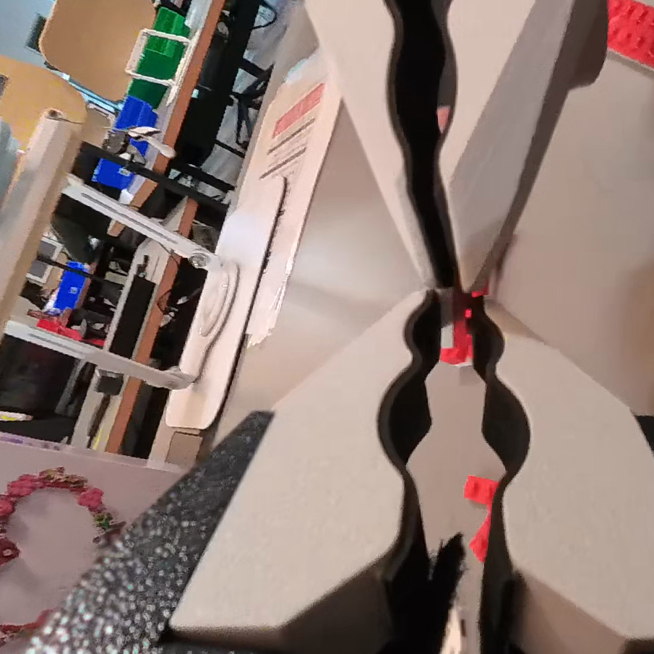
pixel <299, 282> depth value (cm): 41.8
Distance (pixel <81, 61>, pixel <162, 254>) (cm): 57.2
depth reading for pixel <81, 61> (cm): 187.4
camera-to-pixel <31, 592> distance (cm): 44.5
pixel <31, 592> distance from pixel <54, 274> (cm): 425.1
